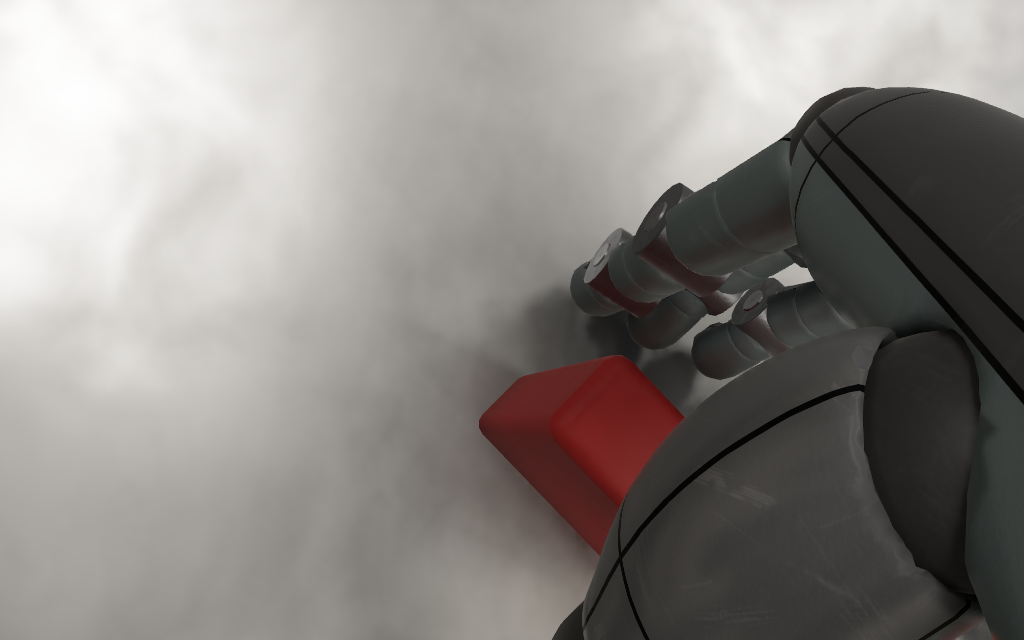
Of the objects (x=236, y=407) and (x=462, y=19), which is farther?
(x=462, y=19)

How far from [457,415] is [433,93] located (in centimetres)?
9.5

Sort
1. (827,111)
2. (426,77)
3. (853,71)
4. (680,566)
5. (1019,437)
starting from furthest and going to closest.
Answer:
(853,71) > (426,77) > (827,111) > (680,566) > (1019,437)

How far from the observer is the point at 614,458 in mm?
160

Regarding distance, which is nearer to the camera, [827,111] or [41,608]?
[827,111]

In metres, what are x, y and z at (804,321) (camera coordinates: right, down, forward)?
(0.072, 0.000, 0.213)

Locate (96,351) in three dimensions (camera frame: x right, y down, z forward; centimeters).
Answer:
(-11.0, 0.8, 22.8)

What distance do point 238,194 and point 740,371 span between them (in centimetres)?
14.9

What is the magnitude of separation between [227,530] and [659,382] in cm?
12.9

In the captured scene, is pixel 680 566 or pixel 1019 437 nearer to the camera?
pixel 1019 437

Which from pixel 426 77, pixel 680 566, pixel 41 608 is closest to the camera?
pixel 680 566

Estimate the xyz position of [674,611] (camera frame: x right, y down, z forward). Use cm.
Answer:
(1.8, 3.2, 9.5)

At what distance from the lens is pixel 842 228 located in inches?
4.30

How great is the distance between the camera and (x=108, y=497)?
225 millimetres

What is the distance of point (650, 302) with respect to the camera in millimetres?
213

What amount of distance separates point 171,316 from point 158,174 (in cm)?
4.0

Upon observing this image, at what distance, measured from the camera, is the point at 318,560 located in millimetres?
233

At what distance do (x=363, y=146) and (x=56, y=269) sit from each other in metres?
0.09

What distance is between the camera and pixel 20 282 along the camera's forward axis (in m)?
0.23

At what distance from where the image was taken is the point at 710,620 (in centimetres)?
9.2

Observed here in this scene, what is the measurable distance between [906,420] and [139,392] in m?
0.20

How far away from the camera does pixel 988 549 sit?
0.234ft

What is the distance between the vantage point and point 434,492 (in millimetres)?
241
